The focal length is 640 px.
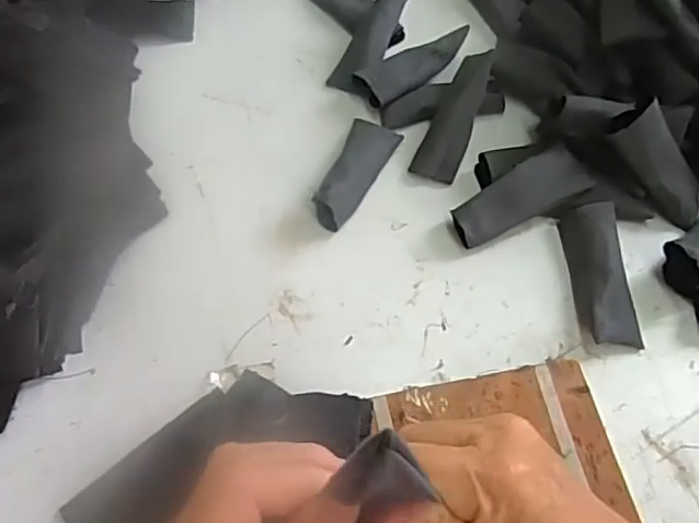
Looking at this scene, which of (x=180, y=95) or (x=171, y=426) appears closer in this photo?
(x=171, y=426)

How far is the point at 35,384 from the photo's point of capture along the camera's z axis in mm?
422

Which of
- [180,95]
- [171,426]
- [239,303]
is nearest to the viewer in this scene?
[171,426]

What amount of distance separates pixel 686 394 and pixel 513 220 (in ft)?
0.538

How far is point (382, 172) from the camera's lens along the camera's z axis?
1.672 ft

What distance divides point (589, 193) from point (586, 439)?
0.589 feet

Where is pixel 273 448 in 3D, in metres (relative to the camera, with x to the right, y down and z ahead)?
(-0.025, 0.061, 0.209)

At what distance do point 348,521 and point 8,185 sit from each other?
1.130 ft

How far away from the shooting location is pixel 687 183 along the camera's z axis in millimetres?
477

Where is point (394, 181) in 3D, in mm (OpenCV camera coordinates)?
(36, -64, 507)

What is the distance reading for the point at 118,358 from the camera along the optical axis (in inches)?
17.14

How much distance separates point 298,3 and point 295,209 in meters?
0.231

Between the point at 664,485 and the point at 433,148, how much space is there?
0.283 m

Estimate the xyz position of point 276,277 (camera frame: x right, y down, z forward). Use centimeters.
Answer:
(-5.3, 1.2, 46.7)

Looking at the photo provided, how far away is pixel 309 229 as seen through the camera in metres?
0.485

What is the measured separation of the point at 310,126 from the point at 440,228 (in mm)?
142

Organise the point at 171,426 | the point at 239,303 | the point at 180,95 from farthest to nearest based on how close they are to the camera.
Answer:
the point at 180,95 > the point at 239,303 > the point at 171,426

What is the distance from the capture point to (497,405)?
40.8 cm

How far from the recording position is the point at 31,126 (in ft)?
1.456

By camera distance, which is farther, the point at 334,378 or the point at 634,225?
the point at 634,225

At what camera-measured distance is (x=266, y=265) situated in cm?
47.2

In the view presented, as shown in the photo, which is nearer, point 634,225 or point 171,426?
point 171,426

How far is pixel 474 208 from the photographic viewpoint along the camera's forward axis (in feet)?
1.542
